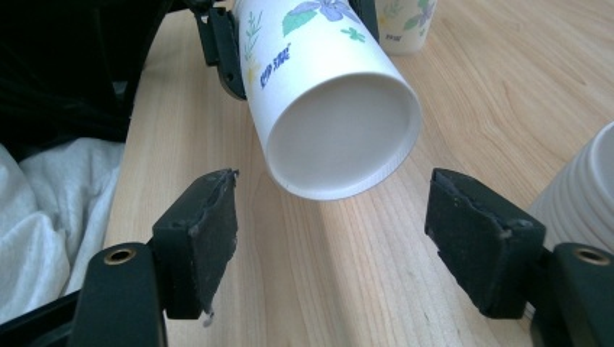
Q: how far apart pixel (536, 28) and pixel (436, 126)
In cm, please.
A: 18.0 centimetres.
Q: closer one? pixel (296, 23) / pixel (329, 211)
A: Pixel (296, 23).
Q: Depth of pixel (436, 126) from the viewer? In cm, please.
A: 25.8 centimetres.
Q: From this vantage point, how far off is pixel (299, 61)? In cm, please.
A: 9.5 centimetres.
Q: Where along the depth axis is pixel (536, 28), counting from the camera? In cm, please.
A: 31.9 centimetres.
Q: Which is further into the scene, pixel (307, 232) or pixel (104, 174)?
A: Pixel (104, 174).
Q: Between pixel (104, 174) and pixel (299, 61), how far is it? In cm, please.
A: 26.6 centimetres.
